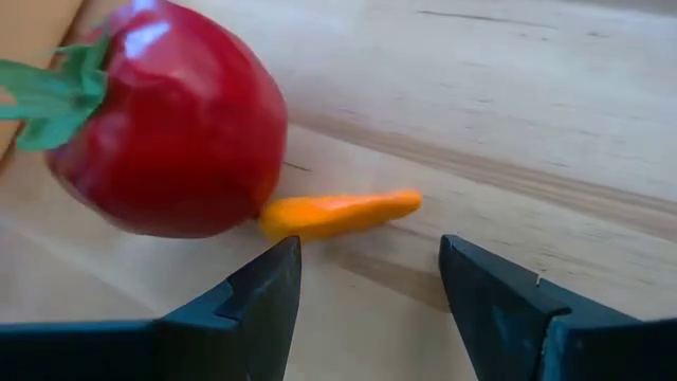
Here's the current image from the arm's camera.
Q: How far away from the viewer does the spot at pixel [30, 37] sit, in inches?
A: 6.3 in
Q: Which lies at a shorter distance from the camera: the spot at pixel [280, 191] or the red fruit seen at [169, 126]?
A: The red fruit seen at [169, 126]
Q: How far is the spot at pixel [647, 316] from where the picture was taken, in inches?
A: 3.8 in
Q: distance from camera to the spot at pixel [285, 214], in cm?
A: 11.4 cm
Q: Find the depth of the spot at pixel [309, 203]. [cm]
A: 11.5 cm
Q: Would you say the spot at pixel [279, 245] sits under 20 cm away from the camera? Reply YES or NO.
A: YES
